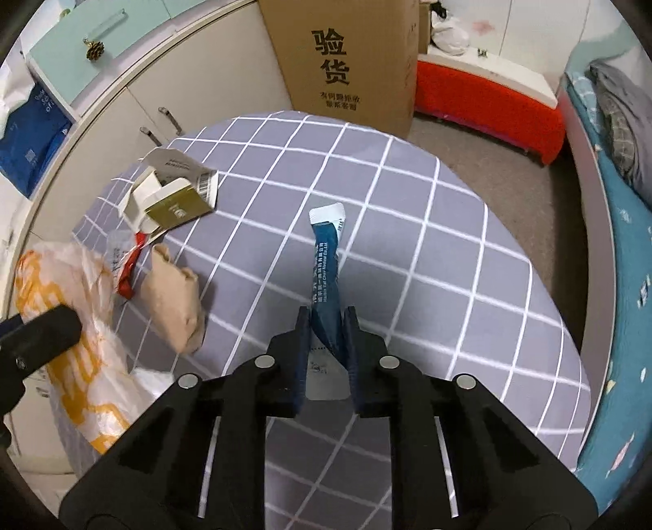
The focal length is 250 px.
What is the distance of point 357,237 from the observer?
0.477 feet

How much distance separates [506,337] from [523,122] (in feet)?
3.893

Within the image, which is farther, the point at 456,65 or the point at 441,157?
the point at 441,157

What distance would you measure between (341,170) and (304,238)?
5.6 cm

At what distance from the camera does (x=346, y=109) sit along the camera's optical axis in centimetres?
82.7

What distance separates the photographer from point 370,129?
0.582 feet

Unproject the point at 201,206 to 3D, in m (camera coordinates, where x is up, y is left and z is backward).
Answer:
(0.032, 0.089, -0.161)

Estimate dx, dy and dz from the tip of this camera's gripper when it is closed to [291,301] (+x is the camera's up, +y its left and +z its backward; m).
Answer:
(0.008, 0.021, -0.008)

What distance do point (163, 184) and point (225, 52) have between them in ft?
2.226

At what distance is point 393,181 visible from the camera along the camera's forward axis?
156 mm

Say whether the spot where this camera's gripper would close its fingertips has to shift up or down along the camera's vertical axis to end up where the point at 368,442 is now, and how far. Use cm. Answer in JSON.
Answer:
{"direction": "down", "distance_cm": 6.2}

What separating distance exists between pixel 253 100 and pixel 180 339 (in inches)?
33.66

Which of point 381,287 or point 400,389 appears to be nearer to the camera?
point 400,389

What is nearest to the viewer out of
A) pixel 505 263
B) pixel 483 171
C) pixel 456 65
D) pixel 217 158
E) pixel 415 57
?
pixel 505 263

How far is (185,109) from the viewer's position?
514 millimetres

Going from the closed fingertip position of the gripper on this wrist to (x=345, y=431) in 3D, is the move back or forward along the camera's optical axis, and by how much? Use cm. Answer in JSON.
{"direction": "back", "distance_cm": 2.4}

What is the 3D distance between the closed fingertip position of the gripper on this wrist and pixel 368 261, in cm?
3.8

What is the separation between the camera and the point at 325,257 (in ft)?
0.441

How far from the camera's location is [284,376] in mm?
74

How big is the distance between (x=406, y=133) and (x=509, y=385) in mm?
1125

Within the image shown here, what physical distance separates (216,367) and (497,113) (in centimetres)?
126.3

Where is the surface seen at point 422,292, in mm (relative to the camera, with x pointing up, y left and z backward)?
(-22, -51, -127)

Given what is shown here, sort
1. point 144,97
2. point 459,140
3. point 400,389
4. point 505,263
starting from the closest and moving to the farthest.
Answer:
point 400,389, point 505,263, point 144,97, point 459,140

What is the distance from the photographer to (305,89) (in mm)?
805

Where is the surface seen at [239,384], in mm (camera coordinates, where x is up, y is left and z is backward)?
(-41, 27, -66)

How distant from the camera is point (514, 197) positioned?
2.857 ft

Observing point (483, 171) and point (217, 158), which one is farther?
point (483, 171)
